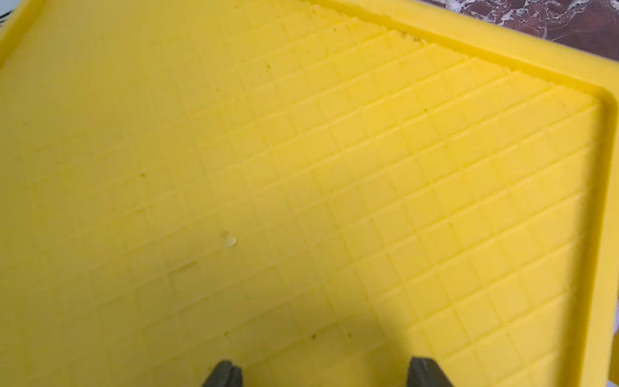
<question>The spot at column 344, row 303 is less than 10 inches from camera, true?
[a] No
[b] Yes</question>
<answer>b</answer>
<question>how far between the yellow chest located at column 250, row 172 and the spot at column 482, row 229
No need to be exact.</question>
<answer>3 inches.</answer>
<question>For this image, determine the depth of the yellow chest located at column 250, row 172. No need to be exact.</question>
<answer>5 inches.</answer>
